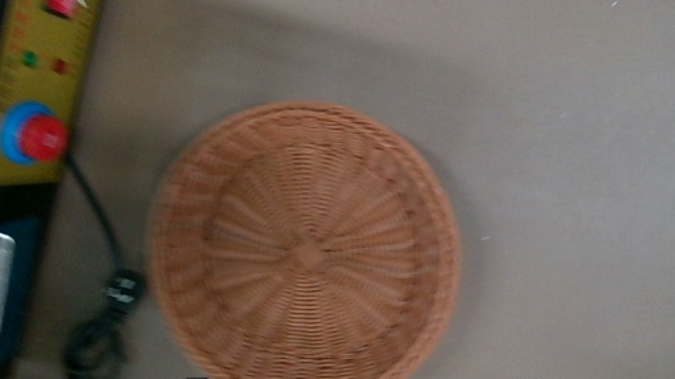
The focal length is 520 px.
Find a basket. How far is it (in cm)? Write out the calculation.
Position in the image: (305, 241)
Edges: (150, 257), (459, 257)
Span in the image = 459 - 150 = 309 px
Actual span ≈ 29.0 cm
Distance = focal length × actual span / span in the image = 520 × 29.0 / 309 = 48.8 cm
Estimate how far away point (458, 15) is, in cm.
49.7
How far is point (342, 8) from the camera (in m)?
0.50
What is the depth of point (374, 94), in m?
0.51
